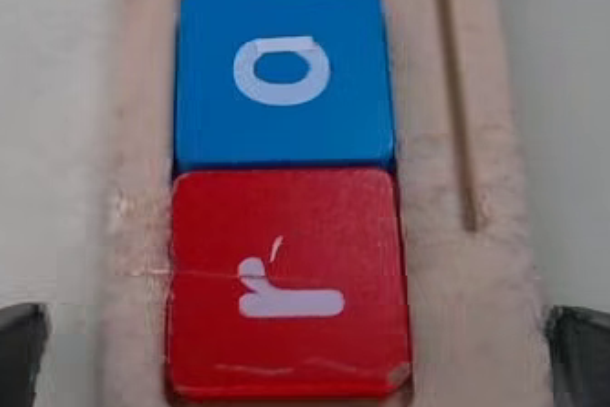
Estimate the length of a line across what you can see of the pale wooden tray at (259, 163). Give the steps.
True size ≈ 6.1 cm
Opposite edges: (114, 163), (519, 163)
Size in the image = 519 - 114 = 405 px
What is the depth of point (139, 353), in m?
0.10
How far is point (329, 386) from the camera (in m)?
0.09
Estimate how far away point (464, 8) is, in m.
0.12
